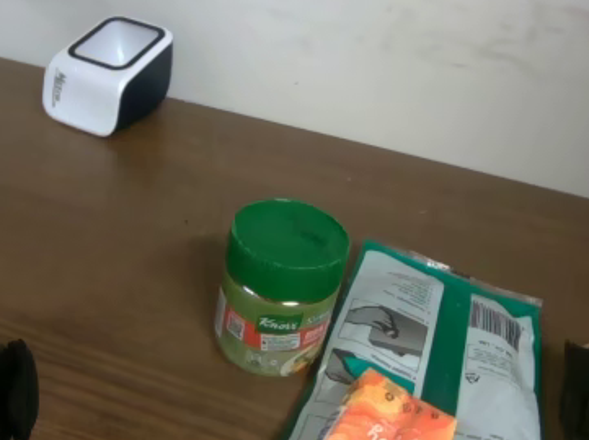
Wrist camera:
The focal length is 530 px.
How do I get my jaws over to the orange snack packet at (390,432)? Need all three directions.
A: 4.8cm to the left, 13.0cm down, 9.9cm forward
B: 4.8cm to the right, 13.0cm down, 9.9cm forward
C: 4.8cm to the right, 13.0cm up, 9.9cm forward
D: 4.8cm to the left, 13.0cm up, 9.9cm forward

B

Which is closer to the gripper's jaws: the green packet at (429,326), or the green jar at (289,242)?
A: the green packet
B: the green jar

B

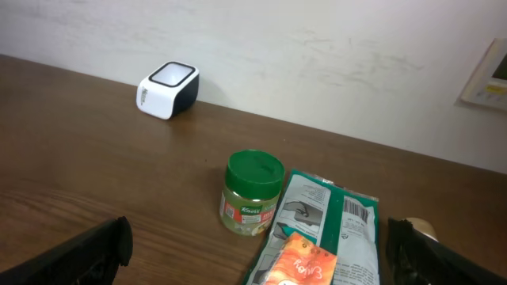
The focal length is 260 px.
How do I get my jaws over to the orange snack packet at (303,265)? Need all three directions.
A: 4.8cm to the right, 13.2cm down, 9.6cm forward
B: 4.8cm to the right, 13.2cm up, 9.6cm forward
C: 4.8cm to the left, 13.2cm down, 9.6cm forward
D: 4.8cm to the left, 13.2cm up, 9.6cm forward

A

Which is closer to the gripper's jaws: the green packet at (326,212), or the green jar at (256,171)?
A: the green jar
B: the green packet

A

